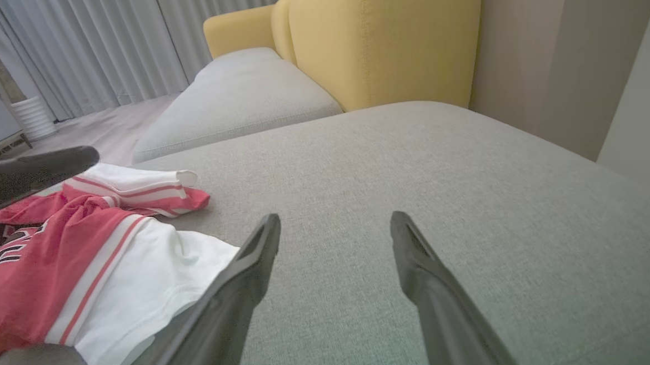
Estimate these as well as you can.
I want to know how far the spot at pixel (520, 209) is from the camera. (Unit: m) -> 0.233 meters
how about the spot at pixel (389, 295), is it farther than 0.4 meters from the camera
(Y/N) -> N
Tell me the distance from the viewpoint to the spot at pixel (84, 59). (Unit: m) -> 3.165 meters
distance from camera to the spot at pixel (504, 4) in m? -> 0.576 meters
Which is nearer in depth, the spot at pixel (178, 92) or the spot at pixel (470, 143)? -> The spot at pixel (470, 143)
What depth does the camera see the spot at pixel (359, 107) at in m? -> 0.719 meters
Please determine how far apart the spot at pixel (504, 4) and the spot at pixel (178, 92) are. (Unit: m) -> 3.807 meters
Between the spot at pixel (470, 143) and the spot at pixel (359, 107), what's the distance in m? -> 0.414 meters
